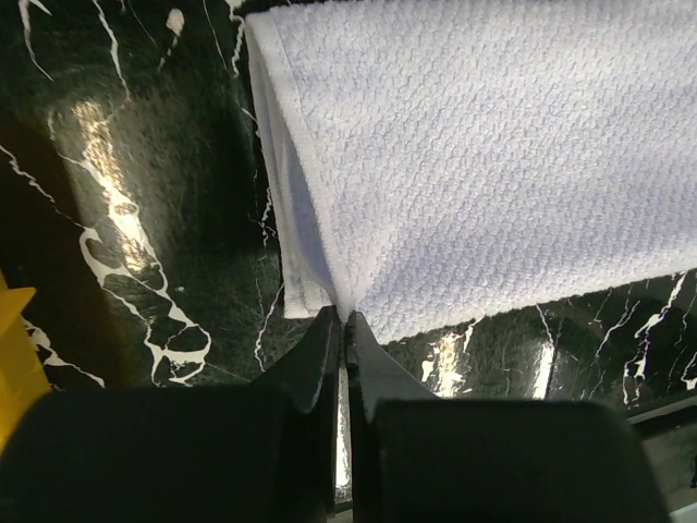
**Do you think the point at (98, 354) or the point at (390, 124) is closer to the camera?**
The point at (390, 124).

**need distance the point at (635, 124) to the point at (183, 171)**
Approx. 7in.

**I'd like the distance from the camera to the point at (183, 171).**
Approx. 6in.

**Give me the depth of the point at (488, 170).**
Approx. 6in.

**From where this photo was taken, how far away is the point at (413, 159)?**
Approx. 5in.

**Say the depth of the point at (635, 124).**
Approx. 6in.

